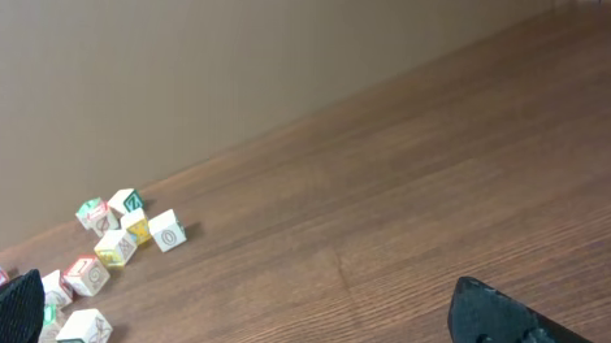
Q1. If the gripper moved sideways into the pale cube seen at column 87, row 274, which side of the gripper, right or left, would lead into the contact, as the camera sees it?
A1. left

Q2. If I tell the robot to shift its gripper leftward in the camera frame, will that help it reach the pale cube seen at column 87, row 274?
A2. yes

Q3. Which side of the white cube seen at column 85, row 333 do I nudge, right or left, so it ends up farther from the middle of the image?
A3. right

